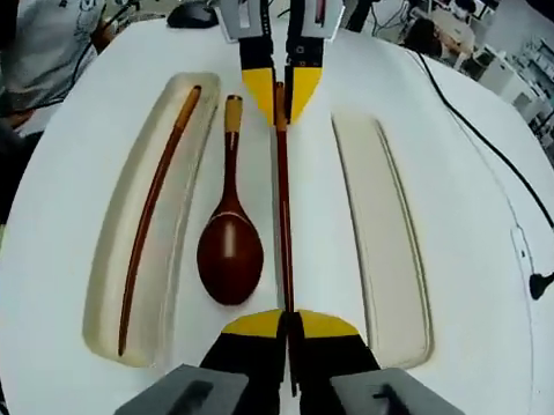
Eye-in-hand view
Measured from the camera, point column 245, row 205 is 172 millimeters away.
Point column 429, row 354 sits 131 millimeters from the camera.
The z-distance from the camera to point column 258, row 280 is 139 millimeters.
